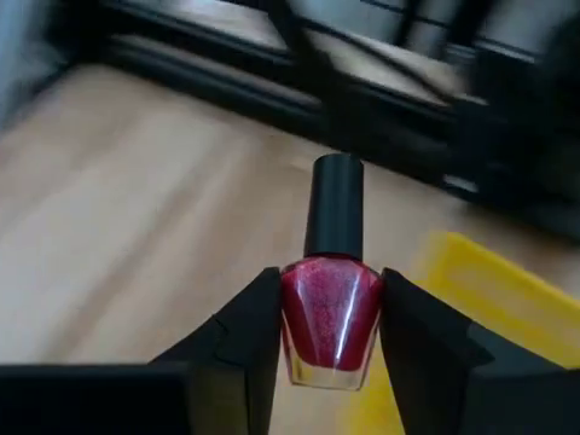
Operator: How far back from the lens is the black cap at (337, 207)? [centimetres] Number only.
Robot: 10.6
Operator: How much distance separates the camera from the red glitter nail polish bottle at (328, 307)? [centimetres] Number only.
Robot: 9.0
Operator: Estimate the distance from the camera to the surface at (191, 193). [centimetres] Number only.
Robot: 26.2
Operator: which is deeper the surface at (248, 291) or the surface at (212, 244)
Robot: surface at (212, 244)
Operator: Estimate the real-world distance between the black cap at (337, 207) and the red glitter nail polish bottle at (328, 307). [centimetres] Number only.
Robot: 2.8
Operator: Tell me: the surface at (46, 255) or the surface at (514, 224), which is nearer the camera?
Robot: surface at (46, 255)
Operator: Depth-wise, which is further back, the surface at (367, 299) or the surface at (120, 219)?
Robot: surface at (120, 219)
